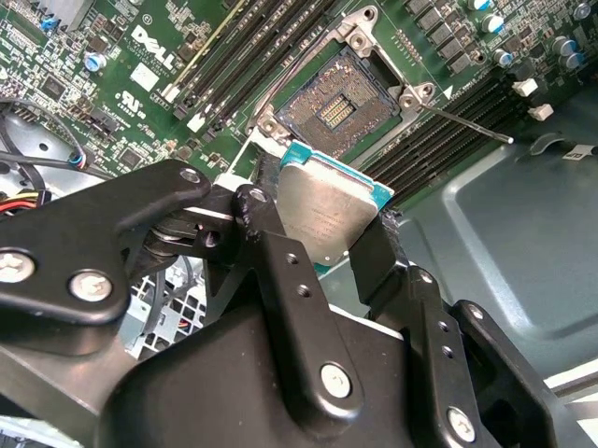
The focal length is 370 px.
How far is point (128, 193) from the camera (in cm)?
8.8
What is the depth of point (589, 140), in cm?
19.5
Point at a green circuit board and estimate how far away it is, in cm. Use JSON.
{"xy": [121, 114], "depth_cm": 23.1}
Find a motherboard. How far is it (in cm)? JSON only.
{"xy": [152, 81], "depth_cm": 21.9}
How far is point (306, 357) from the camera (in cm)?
6.5
